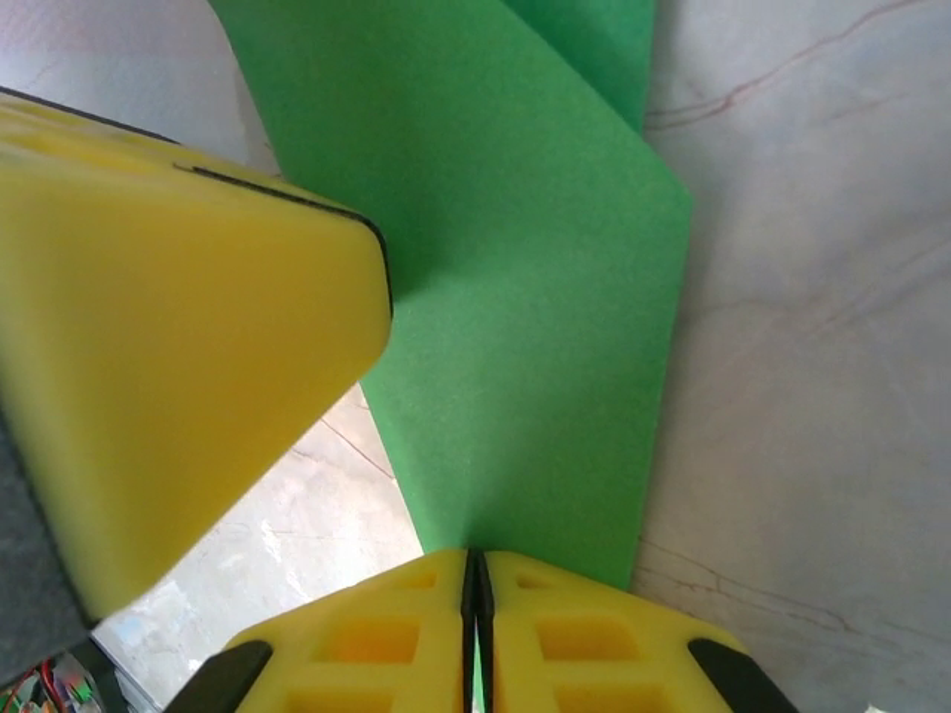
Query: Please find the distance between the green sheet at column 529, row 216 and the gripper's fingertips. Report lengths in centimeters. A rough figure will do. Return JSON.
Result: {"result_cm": 6}
